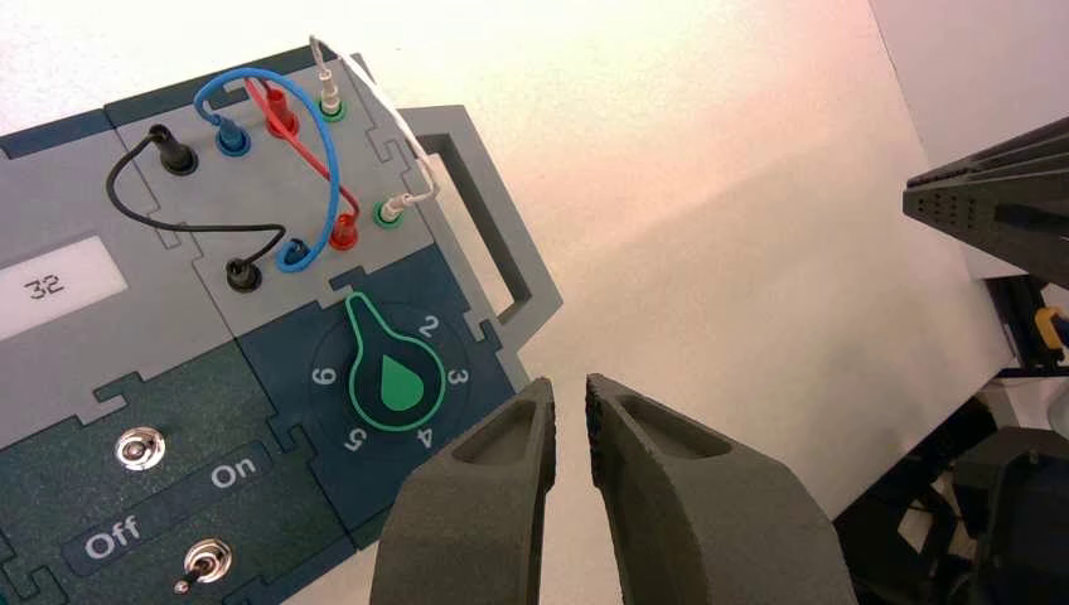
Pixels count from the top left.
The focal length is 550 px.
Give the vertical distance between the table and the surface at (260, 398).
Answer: It's 85 millimetres up.
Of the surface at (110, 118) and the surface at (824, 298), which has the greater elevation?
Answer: It's the surface at (110, 118).
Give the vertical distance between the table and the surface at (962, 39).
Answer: It's 53 millimetres up.
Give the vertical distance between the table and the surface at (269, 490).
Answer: It's 85 millimetres up.
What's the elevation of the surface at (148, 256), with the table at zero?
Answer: It's 84 millimetres up.
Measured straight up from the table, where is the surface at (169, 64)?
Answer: Its height is 0 millimetres.
